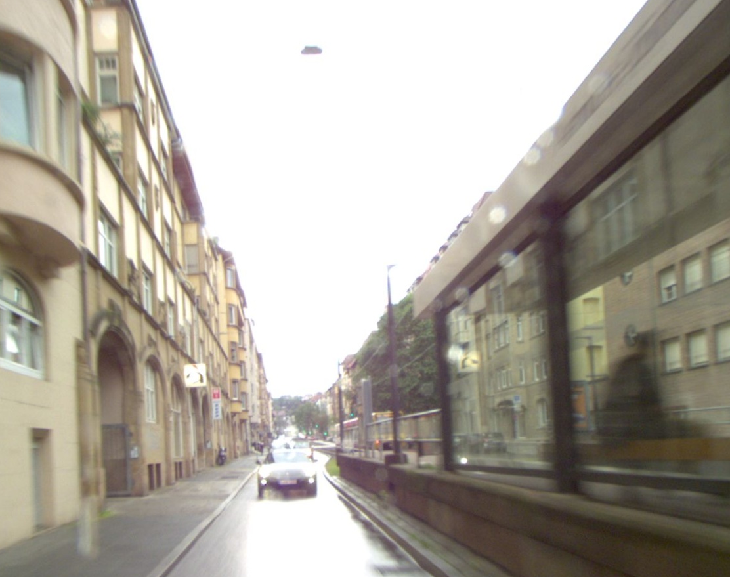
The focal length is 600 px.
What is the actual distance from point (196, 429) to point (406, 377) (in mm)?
34034

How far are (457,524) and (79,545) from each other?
6.20 metres

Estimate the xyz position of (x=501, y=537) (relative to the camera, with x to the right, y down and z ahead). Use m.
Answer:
(1.26, 2.27, 5.37)

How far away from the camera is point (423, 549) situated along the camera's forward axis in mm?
7605

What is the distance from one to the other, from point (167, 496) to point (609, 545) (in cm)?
1579

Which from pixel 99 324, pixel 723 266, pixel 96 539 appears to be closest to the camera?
pixel 96 539

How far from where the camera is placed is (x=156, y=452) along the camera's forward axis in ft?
60.2

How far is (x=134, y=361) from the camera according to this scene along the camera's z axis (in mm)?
16249

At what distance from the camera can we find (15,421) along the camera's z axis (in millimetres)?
8678

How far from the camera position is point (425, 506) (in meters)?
8.37

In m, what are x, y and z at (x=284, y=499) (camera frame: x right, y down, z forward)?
(-2.21, 5.73, 15.59)

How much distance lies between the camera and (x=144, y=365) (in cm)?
1723

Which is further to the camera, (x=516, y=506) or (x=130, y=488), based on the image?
(x=130, y=488)

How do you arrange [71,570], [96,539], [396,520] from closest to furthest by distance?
[71,570] < [96,539] < [396,520]

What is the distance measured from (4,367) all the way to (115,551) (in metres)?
3.43

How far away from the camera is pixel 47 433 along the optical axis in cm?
985

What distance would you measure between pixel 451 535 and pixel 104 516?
818 centimetres

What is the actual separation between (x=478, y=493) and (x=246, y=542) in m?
4.21

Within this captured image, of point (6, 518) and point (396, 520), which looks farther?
point (396, 520)

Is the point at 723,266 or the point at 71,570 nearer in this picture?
the point at 71,570

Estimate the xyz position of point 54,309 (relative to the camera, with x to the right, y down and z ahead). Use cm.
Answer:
(-594, 34, 1098)

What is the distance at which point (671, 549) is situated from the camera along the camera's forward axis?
11.8ft

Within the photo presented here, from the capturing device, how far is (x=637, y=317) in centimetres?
3396
